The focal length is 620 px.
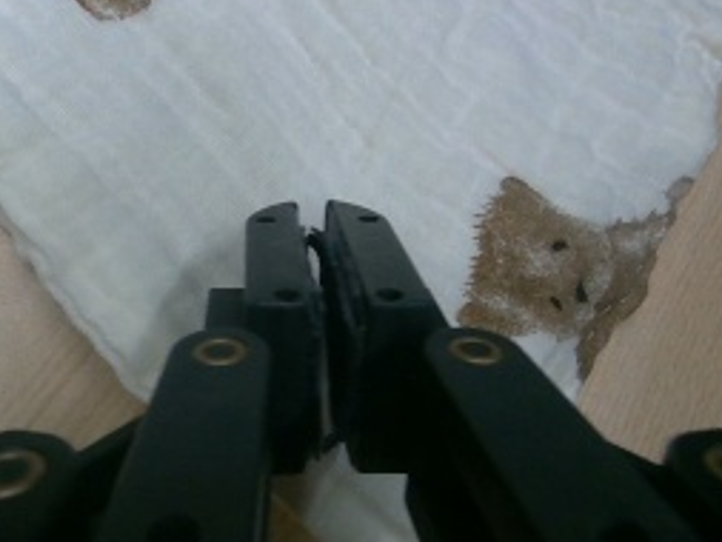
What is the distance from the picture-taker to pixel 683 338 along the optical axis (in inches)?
5.33

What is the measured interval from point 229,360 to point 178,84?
66 mm

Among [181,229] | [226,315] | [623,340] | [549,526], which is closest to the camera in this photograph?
[549,526]

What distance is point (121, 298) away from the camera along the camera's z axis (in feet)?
0.33

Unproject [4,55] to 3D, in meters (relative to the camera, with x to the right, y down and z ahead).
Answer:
(-0.065, -0.040, 0.104)

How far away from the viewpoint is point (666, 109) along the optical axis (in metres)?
0.15

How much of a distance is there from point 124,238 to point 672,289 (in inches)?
4.35

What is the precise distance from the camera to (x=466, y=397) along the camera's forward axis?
67mm

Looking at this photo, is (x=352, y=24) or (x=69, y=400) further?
(x=352, y=24)

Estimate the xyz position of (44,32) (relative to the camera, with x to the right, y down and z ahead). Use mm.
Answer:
(-59, -45, 108)

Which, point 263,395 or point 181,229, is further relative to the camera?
point 181,229

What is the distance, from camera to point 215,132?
0.373ft

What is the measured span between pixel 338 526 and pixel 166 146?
7.2 centimetres

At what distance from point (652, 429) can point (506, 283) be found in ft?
0.13

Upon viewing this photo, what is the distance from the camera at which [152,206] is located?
10.6 centimetres

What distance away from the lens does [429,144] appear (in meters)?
0.13

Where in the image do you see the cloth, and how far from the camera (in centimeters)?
(306,69), 12.5 centimeters

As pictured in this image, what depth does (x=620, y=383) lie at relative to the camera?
0.417ft
